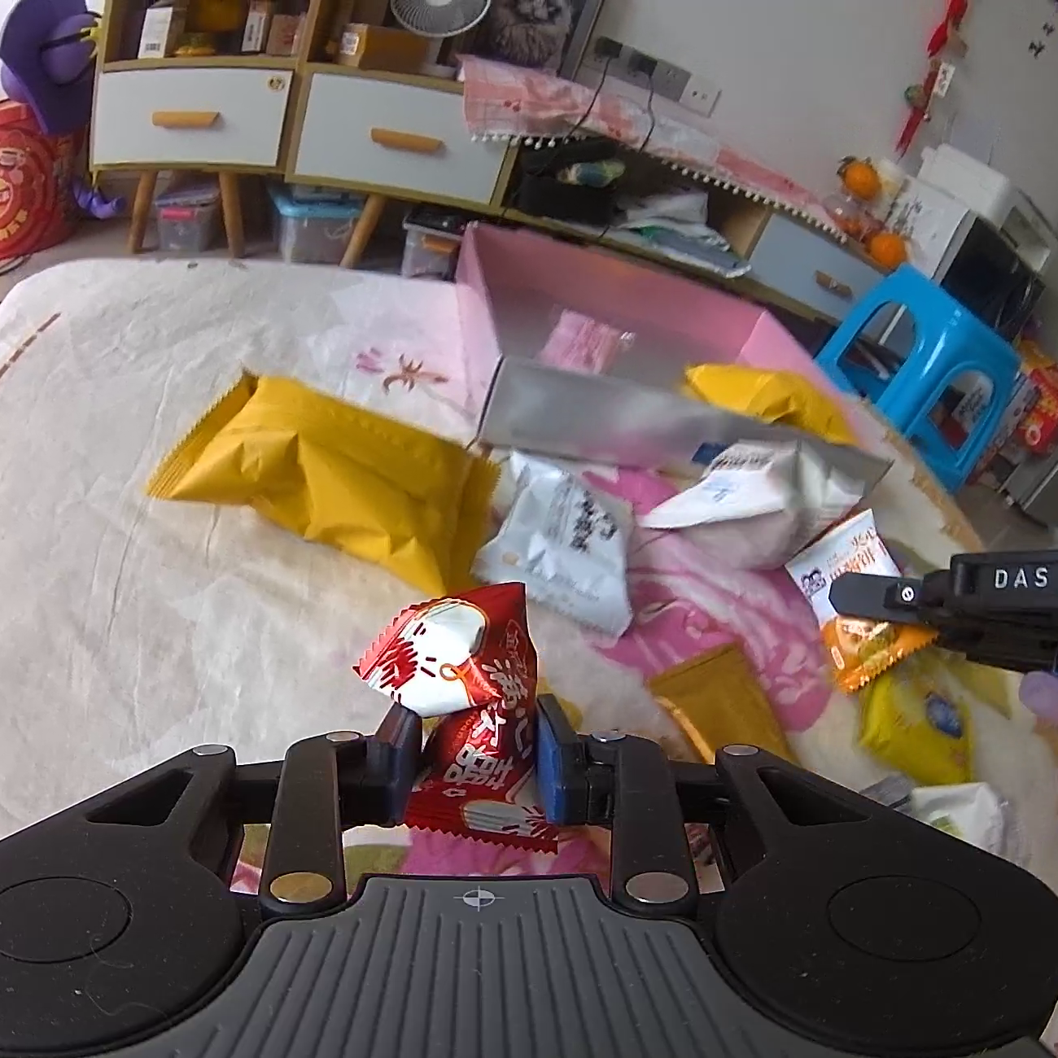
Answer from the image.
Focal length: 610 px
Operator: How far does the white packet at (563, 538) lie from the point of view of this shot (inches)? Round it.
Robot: Roughly 9 inches.
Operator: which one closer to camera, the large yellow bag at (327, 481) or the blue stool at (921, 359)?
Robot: It looks like the large yellow bag is nearer.
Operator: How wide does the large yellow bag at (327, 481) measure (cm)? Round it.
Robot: It measures about 5 centimetres.
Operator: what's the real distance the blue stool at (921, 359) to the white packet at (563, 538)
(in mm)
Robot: Somewhere around 1107 millimetres.
